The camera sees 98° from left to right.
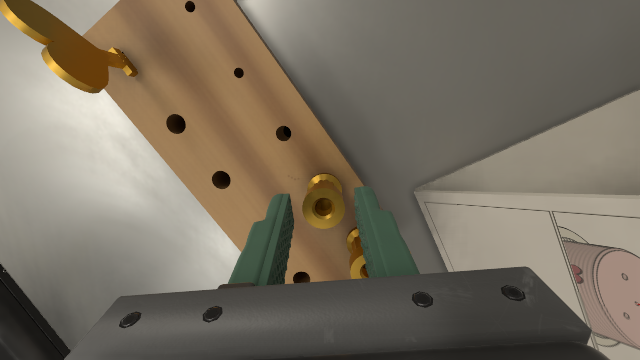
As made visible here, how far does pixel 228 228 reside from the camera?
0.683 ft

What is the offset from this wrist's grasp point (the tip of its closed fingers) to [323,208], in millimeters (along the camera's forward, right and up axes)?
(6, 0, -2)

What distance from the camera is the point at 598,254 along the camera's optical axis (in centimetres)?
13.8

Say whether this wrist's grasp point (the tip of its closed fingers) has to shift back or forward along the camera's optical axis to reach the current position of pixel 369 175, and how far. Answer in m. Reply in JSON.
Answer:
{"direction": "forward", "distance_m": 0.071}

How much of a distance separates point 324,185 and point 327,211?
0.055 feet

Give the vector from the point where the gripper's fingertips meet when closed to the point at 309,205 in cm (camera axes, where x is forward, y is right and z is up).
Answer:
(-0.5, -0.8, 0.0)

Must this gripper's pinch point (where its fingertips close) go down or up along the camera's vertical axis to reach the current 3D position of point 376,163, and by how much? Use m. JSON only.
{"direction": "up", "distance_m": 0.028}

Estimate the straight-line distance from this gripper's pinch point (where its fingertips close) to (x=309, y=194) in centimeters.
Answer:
1.2

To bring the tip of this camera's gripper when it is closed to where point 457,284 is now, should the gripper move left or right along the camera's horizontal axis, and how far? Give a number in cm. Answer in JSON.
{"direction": "right", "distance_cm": 3.2}

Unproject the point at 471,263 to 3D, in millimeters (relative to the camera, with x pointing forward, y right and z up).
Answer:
(217, 117, -64)

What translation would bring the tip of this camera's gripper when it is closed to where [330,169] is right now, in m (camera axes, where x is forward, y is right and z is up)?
(0.032, 0.005, 0.022)

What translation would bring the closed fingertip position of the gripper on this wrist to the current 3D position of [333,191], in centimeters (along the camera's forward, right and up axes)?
(-0.8, 0.5, 0.8)

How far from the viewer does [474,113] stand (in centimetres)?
22.1

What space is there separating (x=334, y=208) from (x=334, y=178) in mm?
38

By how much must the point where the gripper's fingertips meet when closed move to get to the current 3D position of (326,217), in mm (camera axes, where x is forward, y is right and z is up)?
(-3, 2, -7)

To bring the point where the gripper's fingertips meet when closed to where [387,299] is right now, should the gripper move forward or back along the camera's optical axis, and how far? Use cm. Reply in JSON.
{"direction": "back", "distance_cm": 9.6}

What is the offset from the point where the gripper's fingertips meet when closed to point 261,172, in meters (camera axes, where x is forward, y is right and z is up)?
(0.034, -0.043, 0.020)

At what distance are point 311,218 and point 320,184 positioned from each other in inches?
0.80

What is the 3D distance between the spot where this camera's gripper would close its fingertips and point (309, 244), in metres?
0.057

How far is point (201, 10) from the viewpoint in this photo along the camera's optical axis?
0.575ft
